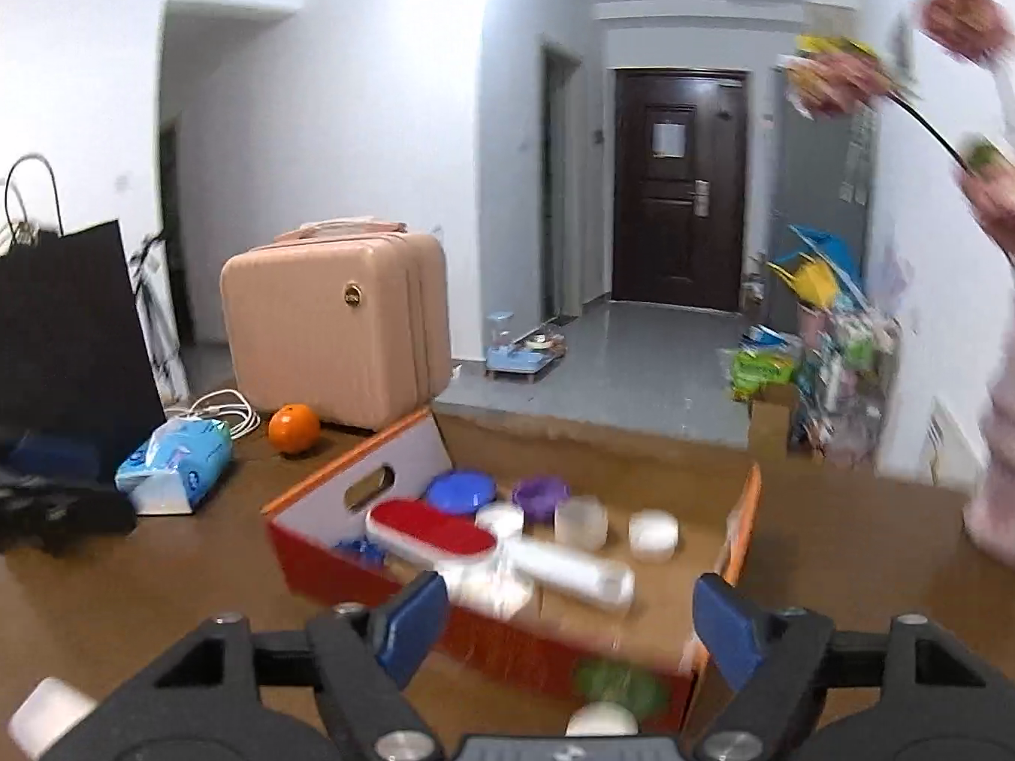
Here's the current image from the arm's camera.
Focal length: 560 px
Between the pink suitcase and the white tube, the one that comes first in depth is the white tube.
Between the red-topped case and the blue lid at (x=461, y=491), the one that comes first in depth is the red-topped case.
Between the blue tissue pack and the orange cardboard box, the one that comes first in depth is the orange cardboard box.
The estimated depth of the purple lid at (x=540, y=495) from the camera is 50.3 cm.
